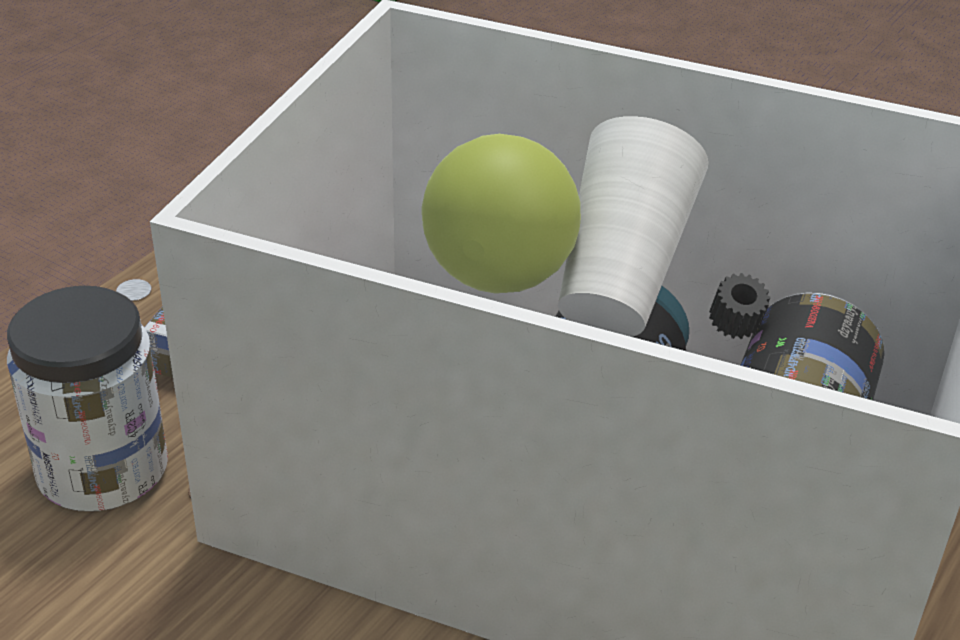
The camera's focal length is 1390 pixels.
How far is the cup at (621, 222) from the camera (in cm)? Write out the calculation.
Actual span: about 5.3 cm
Edges: (581, 212), (679, 237)
Span in pixels = sqrt((679 - 581)^2 + (237 - 212)^2) = 101 px
Distance = focal length * actual span / span in pixels = 1390 * 5.3 / 101 = 72.9 cm
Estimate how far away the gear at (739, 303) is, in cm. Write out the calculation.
Actual span: about 3.5 cm
Edges: (726, 335), (751, 277)
Span in pixels = sqrt((751 - 726)^2 + (335 - 277)^2) = 63 px
Distance = focal length * actual span / span in pixels = 1390 * 3.5 / 63 = 77.2 cm
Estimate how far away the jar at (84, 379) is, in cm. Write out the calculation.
Actual span: about 12.9 cm
Edges: (62, 288), (115, 506)
Span in pixels = sqrt((115 - 62)^2 + (506 - 288)^2) = 224 px
Distance = focal length * actual span / span in pixels = 1390 * 12.9 / 224 = 80.0 cm
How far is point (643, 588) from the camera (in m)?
0.670
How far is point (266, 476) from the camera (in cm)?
73.0
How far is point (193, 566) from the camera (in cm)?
77.6
